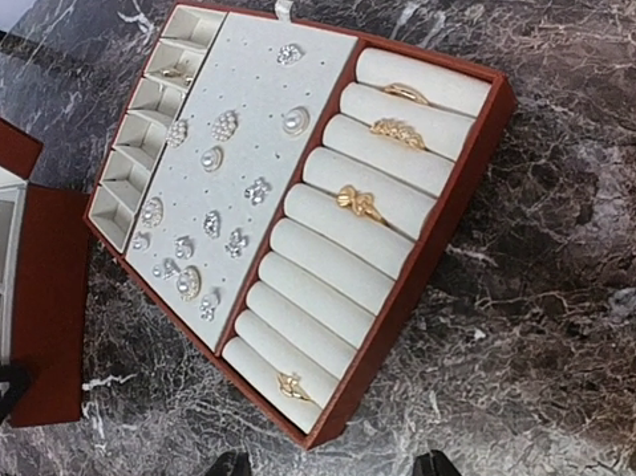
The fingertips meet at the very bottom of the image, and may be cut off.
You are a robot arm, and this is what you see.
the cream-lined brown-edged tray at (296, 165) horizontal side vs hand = left
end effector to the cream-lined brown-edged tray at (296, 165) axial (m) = 0.11
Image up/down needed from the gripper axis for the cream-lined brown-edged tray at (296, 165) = up
